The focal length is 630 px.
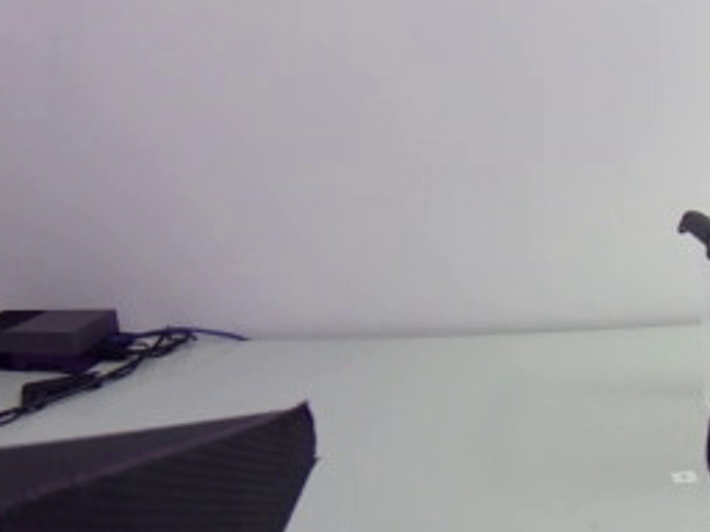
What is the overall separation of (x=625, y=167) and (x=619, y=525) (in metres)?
0.499

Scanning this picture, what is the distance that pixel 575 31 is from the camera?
696 mm

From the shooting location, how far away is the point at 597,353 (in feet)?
2.198

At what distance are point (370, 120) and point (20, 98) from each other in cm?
57.4

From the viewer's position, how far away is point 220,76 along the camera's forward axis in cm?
79.8

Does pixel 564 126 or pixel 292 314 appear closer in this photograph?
pixel 564 126

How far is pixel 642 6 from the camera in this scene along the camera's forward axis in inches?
26.37

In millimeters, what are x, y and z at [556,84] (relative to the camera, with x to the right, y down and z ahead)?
(240, -225, 719)

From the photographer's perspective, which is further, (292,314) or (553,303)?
(292,314)

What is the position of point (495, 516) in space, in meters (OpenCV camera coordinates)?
(0.089, 0.172, 0.396)

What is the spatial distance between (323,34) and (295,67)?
55mm

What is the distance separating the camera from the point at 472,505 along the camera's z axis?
1.361 feet

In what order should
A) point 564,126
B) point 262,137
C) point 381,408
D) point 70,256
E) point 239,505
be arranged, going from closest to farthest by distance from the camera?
point 239,505 < point 381,408 < point 564,126 < point 262,137 < point 70,256

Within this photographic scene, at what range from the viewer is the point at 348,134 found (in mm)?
783

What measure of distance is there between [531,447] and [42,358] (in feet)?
2.098

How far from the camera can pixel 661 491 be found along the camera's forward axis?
1.265 feet

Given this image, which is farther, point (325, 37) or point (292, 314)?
point (292, 314)

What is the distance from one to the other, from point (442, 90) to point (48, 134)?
599 millimetres

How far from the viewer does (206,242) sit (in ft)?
2.793

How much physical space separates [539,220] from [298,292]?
0.329 meters

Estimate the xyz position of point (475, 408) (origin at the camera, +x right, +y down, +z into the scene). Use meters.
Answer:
(0.110, 0.135, 0.573)

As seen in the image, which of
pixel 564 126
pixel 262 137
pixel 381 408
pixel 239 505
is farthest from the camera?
pixel 262 137

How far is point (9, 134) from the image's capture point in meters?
0.893
